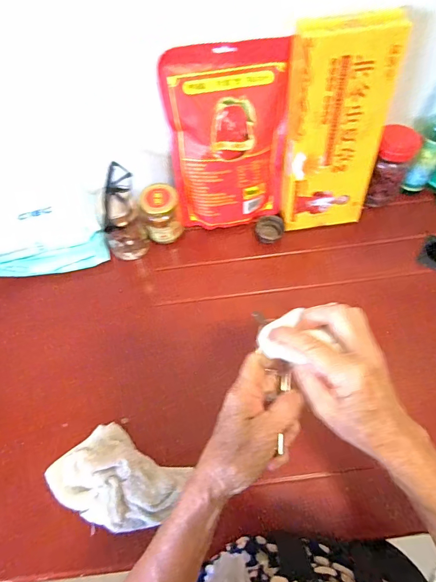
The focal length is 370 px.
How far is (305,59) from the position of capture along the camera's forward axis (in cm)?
48.5

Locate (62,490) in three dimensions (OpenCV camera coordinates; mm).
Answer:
(-204, 261, 476)

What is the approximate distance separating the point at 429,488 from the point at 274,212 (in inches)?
20.13

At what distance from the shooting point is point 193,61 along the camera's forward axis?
0.517 meters

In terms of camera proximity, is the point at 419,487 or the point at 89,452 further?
the point at 89,452

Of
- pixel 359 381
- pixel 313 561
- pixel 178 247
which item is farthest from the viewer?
pixel 178 247

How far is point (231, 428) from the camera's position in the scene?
0.983 feet

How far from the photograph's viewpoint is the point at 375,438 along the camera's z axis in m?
0.284

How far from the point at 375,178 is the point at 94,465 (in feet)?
2.057

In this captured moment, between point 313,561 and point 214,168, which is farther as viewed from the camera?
point 214,168

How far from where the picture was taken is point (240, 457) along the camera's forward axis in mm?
286

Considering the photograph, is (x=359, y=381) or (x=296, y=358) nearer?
(x=359, y=381)

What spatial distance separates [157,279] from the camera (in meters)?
0.720

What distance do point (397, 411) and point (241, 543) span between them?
256 millimetres

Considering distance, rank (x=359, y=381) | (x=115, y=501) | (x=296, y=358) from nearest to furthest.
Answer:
(x=359, y=381) < (x=296, y=358) < (x=115, y=501)

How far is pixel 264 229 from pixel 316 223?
0.094 meters

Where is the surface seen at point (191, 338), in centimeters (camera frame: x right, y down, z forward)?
(-5.1, 8.9, 69.8)

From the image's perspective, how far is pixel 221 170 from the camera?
0.608 metres

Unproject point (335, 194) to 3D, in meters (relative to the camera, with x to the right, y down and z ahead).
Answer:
(0.195, -0.160, 0.639)

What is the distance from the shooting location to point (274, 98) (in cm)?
56.8

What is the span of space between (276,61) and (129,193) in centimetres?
28.3

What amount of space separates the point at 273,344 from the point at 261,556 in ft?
0.860

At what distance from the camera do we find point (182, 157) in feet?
1.994
